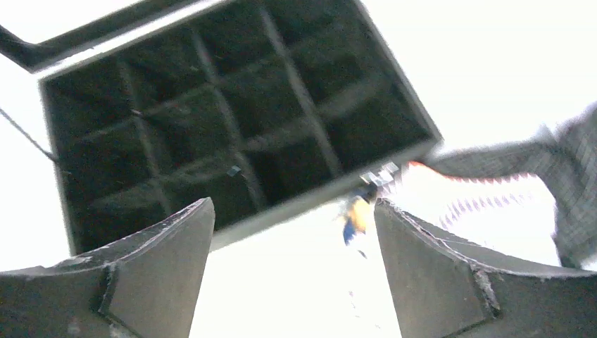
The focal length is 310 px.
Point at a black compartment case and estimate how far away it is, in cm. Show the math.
Position in the image: (243, 109)
Endpoints: (62, 192), (388, 52)
Span in the image = sqrt((388 - 62)^2 + (192 - 52)^2) = 355 px
Physical span ≈ 34.3 cm
Distance = focal length * physical span / span in the image = 310 * 34.3 / 355 = 30.0 cm
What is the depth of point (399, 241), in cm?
11.3
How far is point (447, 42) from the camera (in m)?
0.37
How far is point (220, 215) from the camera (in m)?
0.30
